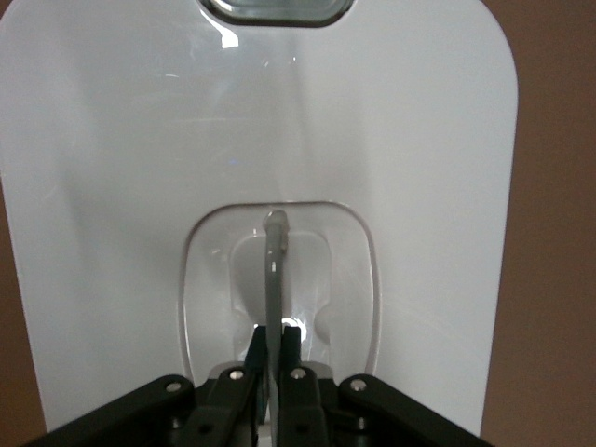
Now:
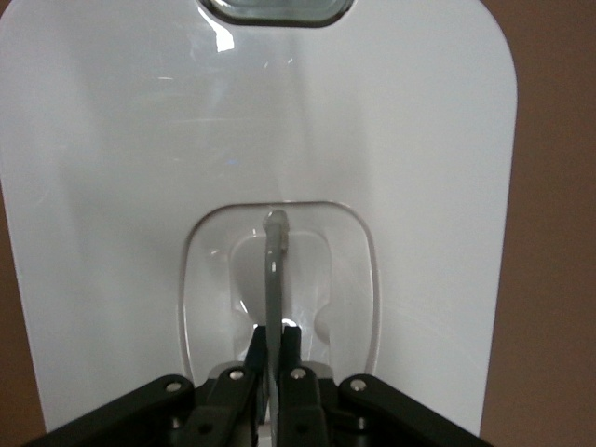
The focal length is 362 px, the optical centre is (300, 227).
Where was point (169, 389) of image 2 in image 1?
on the gripper
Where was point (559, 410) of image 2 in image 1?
[572, 422]
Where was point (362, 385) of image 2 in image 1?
on the gripper
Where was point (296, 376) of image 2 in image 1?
on the gripper
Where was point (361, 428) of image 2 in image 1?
on the gripper
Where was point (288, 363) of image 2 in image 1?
on the gripper
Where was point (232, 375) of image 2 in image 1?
on the gripper
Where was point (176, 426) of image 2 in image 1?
on the gripper
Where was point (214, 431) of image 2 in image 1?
on the gripper
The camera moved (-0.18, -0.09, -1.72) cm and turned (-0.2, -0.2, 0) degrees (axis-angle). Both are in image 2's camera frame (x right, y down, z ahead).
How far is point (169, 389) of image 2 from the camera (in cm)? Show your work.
Same point in image 1: it moves with the camera, so can't triangulate
Estimated depth ≈ 10.9 cm
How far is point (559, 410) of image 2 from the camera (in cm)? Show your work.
Same point in image 1: (572, 422)
Lens distortion: small
Without the rotation = (572, 422) rotated by (0.2, 0.2, 0) degrees = (573, 421)
Shift in x = 573 - 559 = 14 px
Pixels from centre = 573 - 300 = 273 px
Depth = (focal length * move right - pixels from centre * move ahead) / shift = (362 * (-0.18) - 273 * (-1.72)) / 14 = (-65.16 - (-469.56)) / 14 = 404.4 / 14 = 28.9 cm
